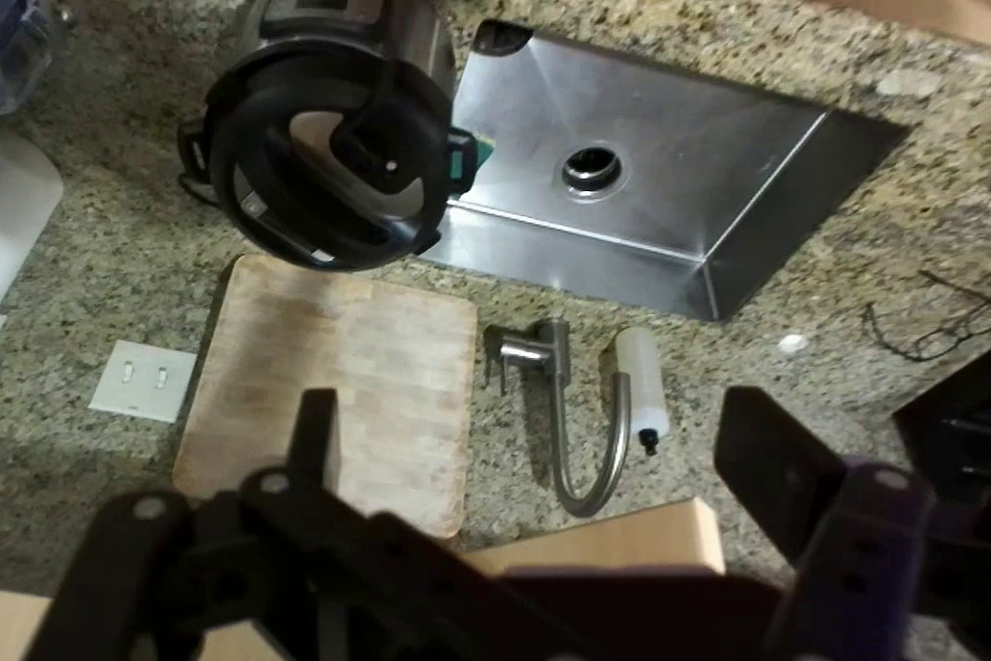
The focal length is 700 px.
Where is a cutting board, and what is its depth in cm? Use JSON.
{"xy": [355, 334], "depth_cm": 104.3}
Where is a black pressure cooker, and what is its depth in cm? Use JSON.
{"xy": [330, 155], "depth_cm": 60.1}
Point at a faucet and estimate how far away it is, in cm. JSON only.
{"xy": [535, 352], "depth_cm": 110.5}
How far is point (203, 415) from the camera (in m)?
0.936
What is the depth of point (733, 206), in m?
1.113
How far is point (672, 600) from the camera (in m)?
0.091
